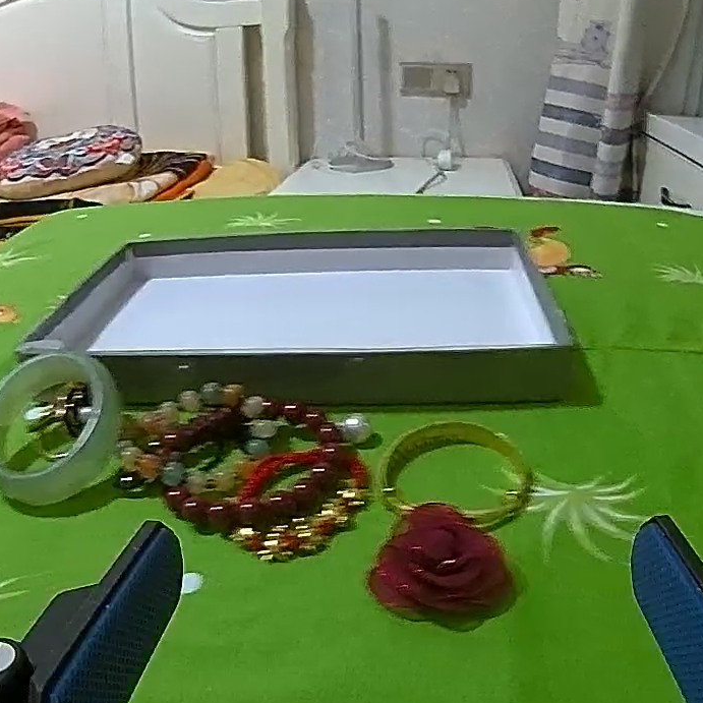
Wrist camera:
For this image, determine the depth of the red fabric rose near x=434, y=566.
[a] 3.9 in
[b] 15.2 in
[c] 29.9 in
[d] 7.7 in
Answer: d
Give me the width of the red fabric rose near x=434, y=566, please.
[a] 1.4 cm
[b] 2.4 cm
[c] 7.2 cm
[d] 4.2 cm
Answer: d
